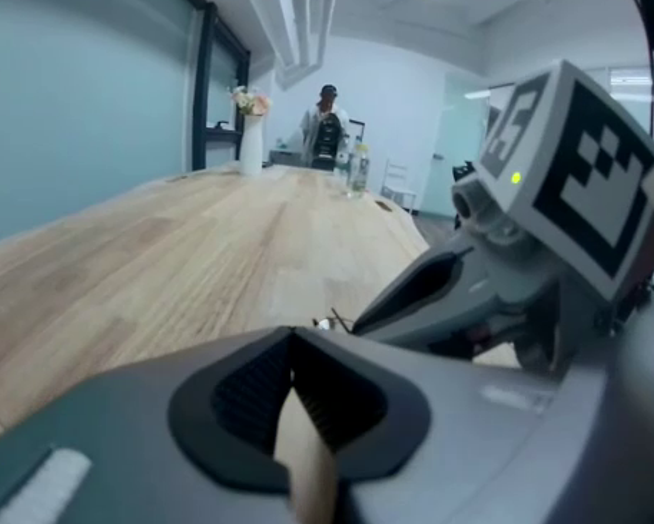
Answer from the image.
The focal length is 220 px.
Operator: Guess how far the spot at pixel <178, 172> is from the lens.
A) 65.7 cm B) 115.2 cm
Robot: B)
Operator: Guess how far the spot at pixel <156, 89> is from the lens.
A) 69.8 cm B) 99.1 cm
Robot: A)
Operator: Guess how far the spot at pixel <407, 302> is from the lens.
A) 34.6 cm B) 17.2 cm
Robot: B)
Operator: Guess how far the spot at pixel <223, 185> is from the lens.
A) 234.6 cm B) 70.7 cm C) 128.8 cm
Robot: B)
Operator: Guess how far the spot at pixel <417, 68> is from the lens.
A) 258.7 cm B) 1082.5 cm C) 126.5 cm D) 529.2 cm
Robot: A)
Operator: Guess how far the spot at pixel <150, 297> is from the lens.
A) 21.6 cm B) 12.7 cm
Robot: A)
